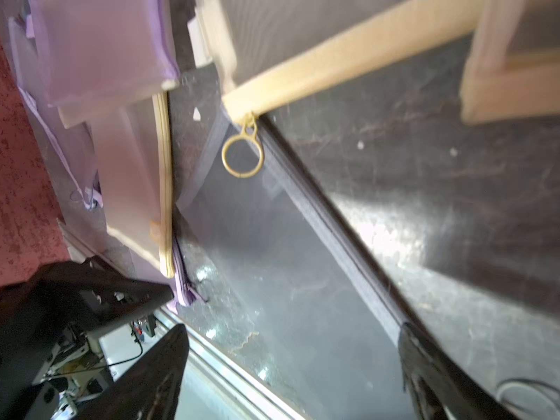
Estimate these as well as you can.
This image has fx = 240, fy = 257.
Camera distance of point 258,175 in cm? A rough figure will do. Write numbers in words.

Sixteen centimetres.

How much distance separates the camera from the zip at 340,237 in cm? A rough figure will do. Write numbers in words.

Fourteen centimetres.

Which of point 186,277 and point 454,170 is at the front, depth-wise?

Point 454,170.

